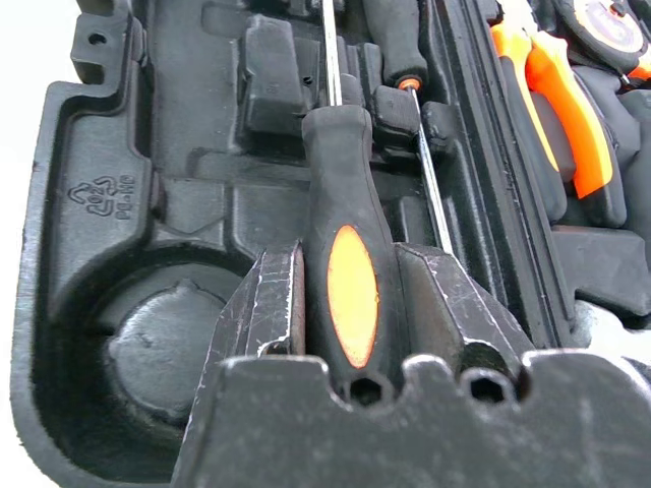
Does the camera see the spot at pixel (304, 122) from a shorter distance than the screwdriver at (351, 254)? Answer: no
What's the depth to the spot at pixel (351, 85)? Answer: 5.9 inches
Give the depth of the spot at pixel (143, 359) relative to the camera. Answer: 4.0 inches
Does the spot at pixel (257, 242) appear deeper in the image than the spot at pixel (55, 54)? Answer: no
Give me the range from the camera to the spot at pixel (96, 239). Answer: 4.1 inches
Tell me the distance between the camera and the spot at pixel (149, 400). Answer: 3.8 inches
